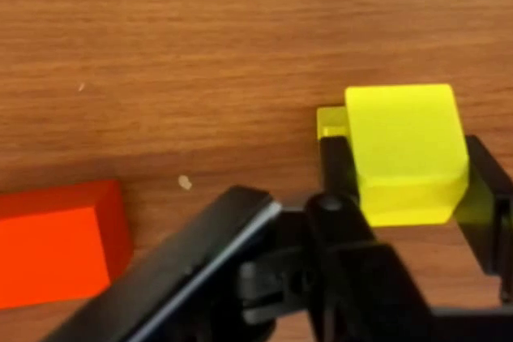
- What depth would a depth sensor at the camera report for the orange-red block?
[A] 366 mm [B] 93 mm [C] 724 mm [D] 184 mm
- [D]
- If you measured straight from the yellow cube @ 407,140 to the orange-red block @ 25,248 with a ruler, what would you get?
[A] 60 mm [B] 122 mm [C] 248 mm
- [B]
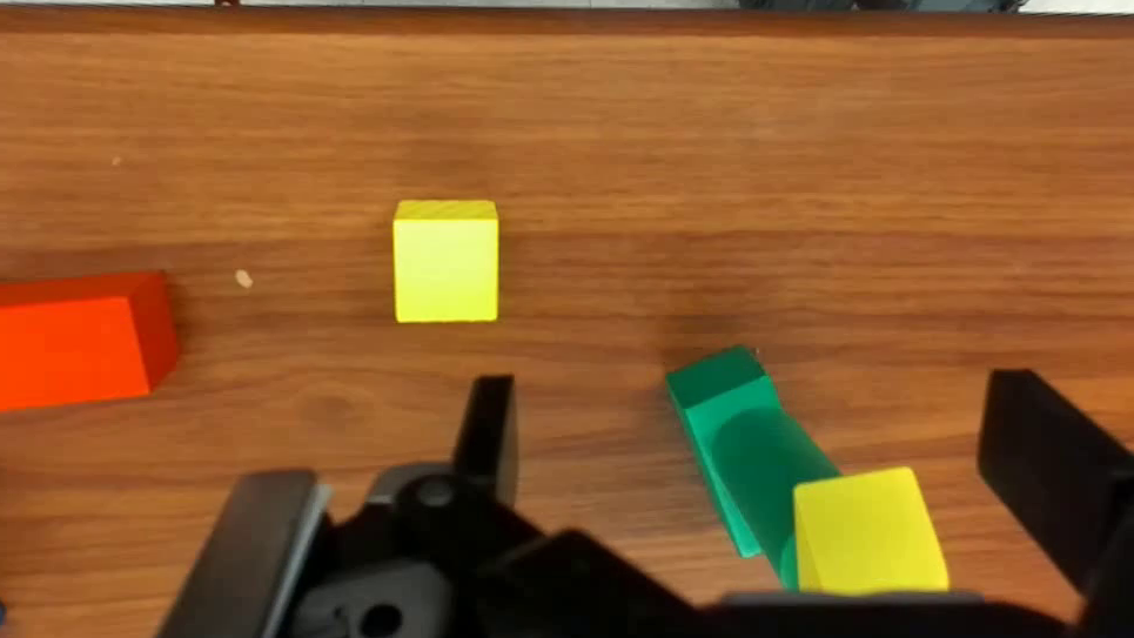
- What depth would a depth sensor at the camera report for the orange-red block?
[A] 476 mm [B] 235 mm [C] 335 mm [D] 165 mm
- [B]
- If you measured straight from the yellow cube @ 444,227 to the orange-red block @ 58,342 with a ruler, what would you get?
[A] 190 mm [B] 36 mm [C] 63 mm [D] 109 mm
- [D]
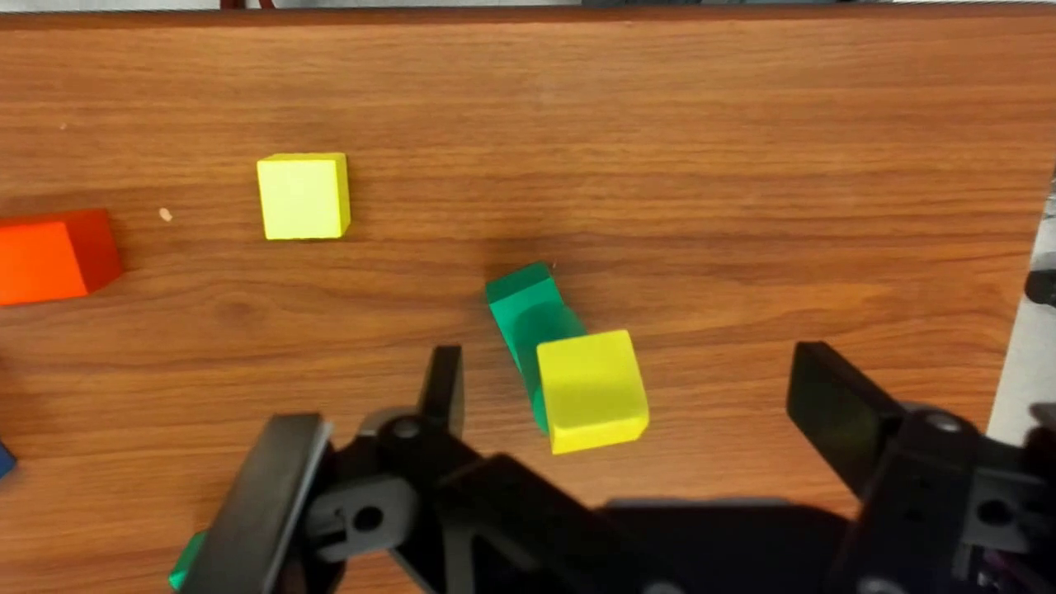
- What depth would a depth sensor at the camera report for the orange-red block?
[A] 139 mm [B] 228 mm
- [B]
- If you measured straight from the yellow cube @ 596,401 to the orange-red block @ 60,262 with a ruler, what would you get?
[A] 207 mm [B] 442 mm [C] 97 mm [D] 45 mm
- [A]
